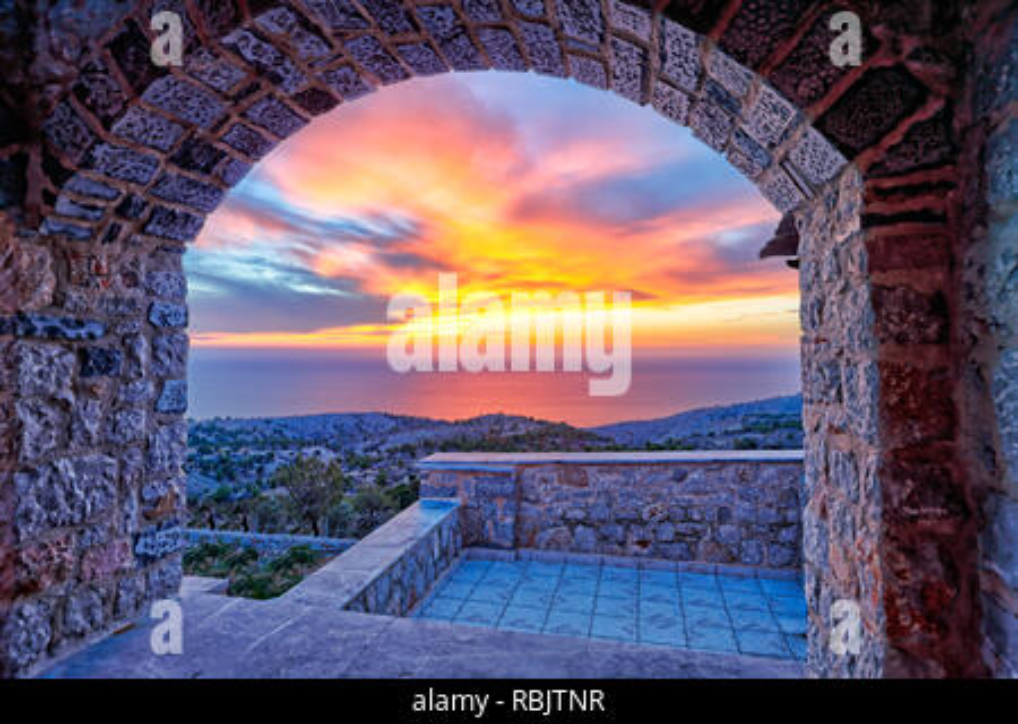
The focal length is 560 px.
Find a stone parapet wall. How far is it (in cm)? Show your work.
Position in the image: (630, 505)
Opposite edges: (421, 492), (797, 514)
Size in the image = √((797 − 421)² + (514 − 492)²) = 377 px
Actual size ≈ 248.7 cm
Distance = focal length × actual size / size in the image = 560 × 248.7 / 377 = 369.4 cm
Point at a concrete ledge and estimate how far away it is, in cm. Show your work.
Position in the image: (600, 460)
Opposite edges: (419, 464), (799, 455)
Size in the image = √((799 − 419)² + (464 − 455)²) = 380 px
Actual size ≈ 267.0 cm
Distance = focal length × actual size / size in the image = 560 × 267.0 / 380 = 393.5 cm
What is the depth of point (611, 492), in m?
3.721
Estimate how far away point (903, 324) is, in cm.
132.9
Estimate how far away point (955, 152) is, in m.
1.310
